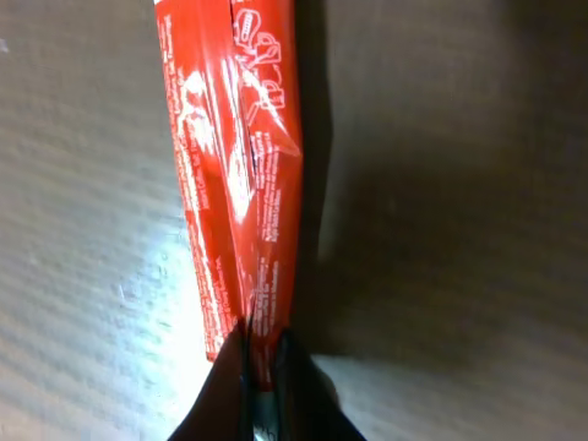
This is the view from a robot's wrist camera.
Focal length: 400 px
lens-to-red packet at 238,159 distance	8.6 cm
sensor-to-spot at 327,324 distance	9.9 cm
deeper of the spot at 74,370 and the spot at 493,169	the spot at 74,370
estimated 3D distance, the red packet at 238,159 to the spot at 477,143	5.1 cm
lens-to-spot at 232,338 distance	8.5 cm
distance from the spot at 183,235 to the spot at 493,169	7.3 cm
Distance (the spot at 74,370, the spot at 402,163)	10.8 cm
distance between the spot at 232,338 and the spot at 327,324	2.6 cm
